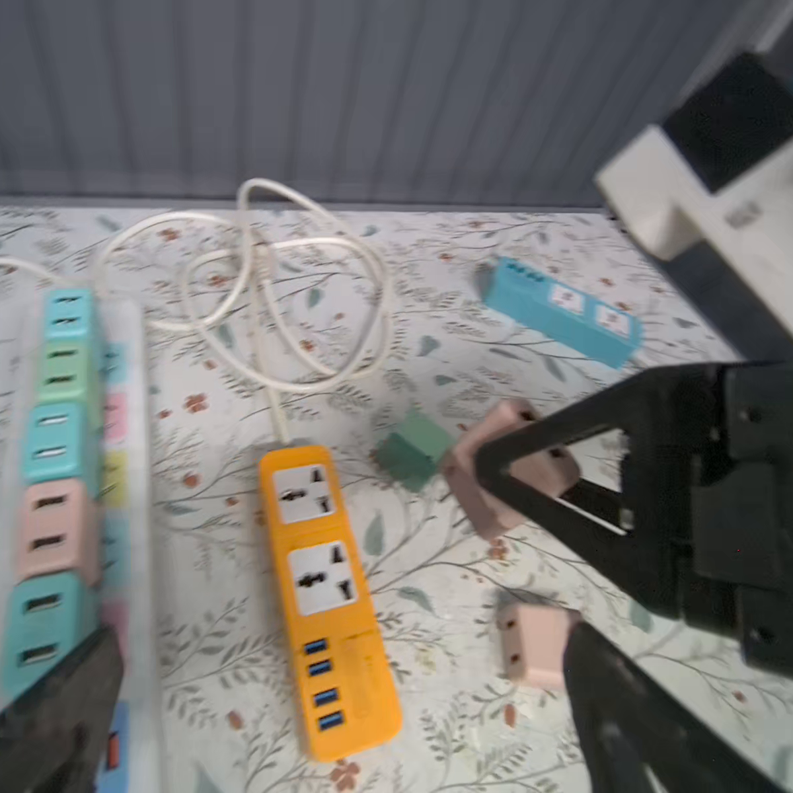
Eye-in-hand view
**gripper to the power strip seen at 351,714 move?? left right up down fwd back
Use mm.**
6 millimetres right, 142 millimetres down and 66 millimetres forward, relative to the hand.

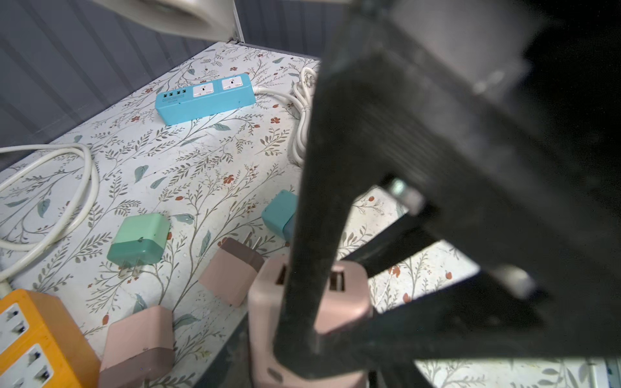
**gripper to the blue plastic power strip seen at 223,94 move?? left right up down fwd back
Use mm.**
147 millimetres left, 61 millimetres up and 339 millimetres forward, relative to the hand.

